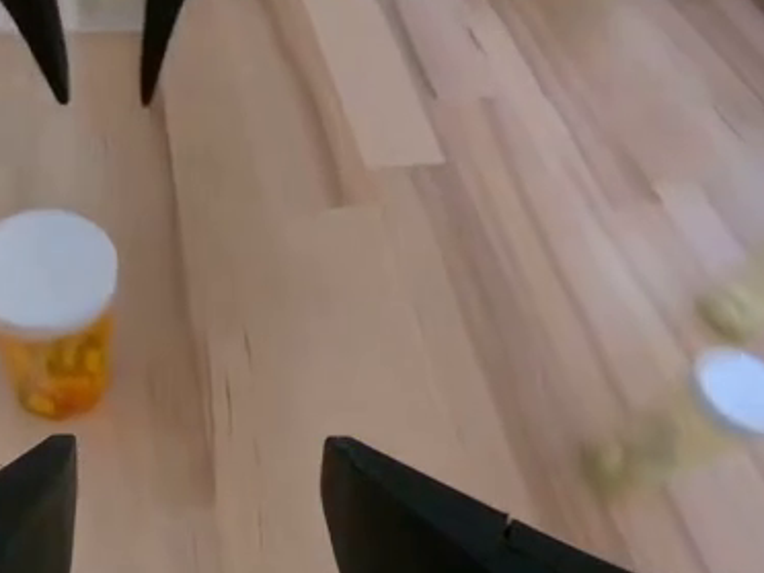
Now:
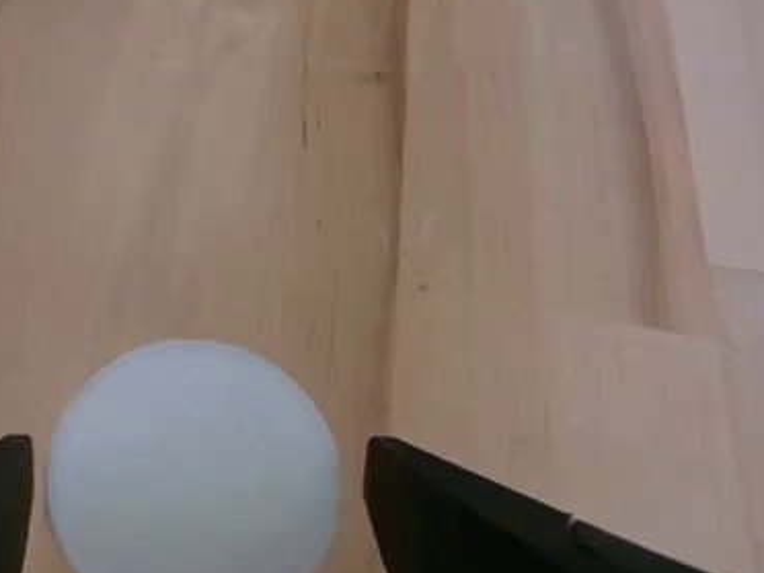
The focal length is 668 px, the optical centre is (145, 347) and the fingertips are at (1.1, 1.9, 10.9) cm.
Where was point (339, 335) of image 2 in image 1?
[148, 250]
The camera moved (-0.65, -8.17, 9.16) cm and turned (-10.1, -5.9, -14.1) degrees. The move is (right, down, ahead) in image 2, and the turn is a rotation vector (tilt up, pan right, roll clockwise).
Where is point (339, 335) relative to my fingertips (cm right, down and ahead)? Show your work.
Same point in image 1: (148, 250)
Lens distortion: small
With the camera's turn undone = (148, 250) rotated by (10.1, 5.9, 14.1) degrees = (258, 138)
Disparity in y = 138 - 335 = -197 px
Pixels from centre = 138 - 347 = -209 px
Depth = (focal length · move down - pixels from centre · move ahead) / disparity = (668 · (-8.17) - (-209) · 9.16) / (-197) = (-5457.56 - (-1914.44)) / (-197) = -3543.12 / (-197) = 18.0 cm
Right of the camera = (x - centre x) · depth / focal length = (339 - 145) · 18.0 / 668 = 5.2 cm
Down from the camera = (y - centre y) · depth / focal length = (335 - 347) · 18.0 / 668 = -0.3 cm
From the fingertips = (right, down, depth) - fingertips = (5.2, -0.3, 18.0) - (1.1, 1.9, 10.9) = (4.1, -2.2, 7.1) cm
Between the fingers? no
